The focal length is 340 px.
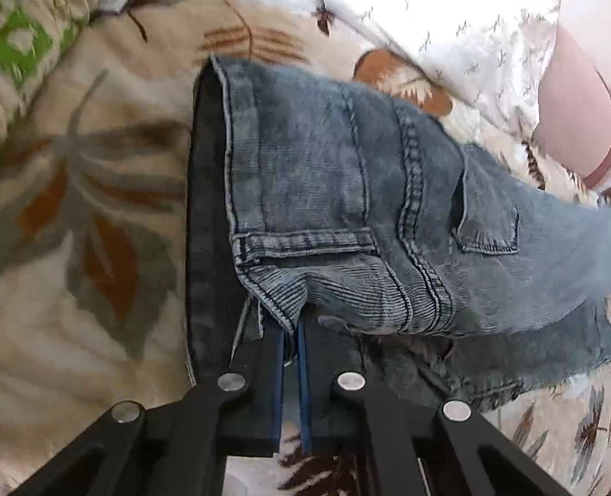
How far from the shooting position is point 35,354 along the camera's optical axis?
0.099m

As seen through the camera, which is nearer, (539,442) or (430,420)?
(430,420)

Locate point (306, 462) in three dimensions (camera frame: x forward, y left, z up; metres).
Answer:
(0.143, -0.002, -0.105)

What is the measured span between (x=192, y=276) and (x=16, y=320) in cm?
8.2

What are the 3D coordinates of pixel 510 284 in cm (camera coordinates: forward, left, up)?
(17.5, -12.0, -2.3)

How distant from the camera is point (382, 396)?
7.3cm

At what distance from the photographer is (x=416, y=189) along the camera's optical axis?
0.523 feet

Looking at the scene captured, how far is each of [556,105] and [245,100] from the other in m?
0.619

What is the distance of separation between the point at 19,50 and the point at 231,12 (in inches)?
7.64

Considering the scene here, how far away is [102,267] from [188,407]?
0.093m

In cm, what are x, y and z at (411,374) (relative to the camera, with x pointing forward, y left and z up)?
(15.6, -5.3, -6.3)

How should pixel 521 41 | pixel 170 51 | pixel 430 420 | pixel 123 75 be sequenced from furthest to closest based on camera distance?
pixel 521 41
pixel 170 51
pixel 123 75
pixel 430 420

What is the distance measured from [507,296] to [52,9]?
0.312 meters

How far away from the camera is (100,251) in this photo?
0.437ft

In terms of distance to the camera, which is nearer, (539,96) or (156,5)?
(156,5)

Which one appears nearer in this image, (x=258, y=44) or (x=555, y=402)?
(x=258, y=44)

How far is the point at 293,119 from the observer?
0.138 metres

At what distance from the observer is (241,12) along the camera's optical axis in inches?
9.73

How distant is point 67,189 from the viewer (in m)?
0.132

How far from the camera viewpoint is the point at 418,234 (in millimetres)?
163

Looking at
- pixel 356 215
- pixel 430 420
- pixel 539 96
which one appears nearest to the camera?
pixel 430 420

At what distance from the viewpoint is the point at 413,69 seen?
13.91 inches

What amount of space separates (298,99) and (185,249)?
86 millimetres
